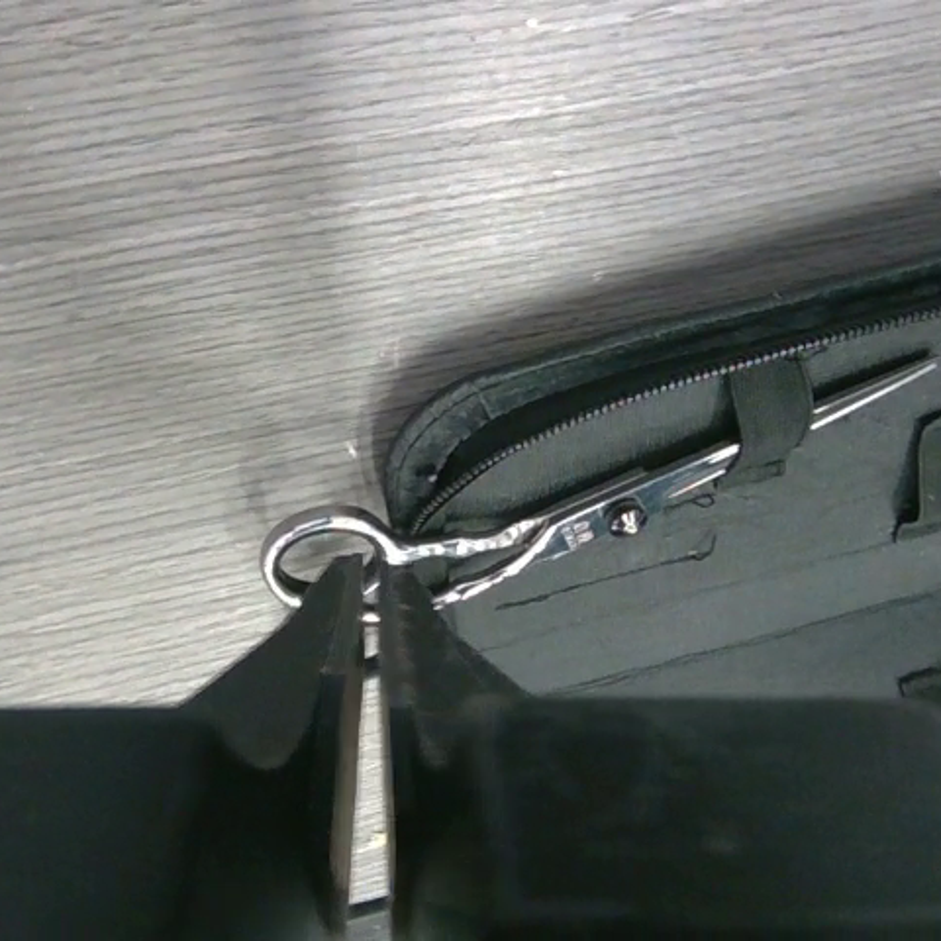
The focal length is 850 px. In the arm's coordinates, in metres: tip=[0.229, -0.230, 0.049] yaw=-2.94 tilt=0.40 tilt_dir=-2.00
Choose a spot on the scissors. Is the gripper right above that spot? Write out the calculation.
Scissors: at (604, 514)
Going straight down, the gripper lands at: (323, 470)
Gap right in the picture ≈ 0.063 m
Gap up in the picture ≈ -0.015 m
Picture right, in the arm's axes = (cos(yaw), sin(yaw)) = (cos(-2.94), sin(-2.94)) = (-0.980, -0.200)
Picture up, in the arm's axes = (-sin(yaw), cos(yaw)) = (0.200, -0.980)
Move = gap right × picture right + gap up × picture up = 0.063 × (-0.980, -0.200) + (-0.015) × (0.200, -0.980) = (-0.065, 0.002) m
Target = tip + move = (0.229, -0.230) + (-0.065, 0.002) = (0.164, -0.228) m
Distance to move = √((-0.065)² + 0.002²) = 0.065 m
Lined up (within 0.02 m)? 0.065 ≥ 0.02, so no
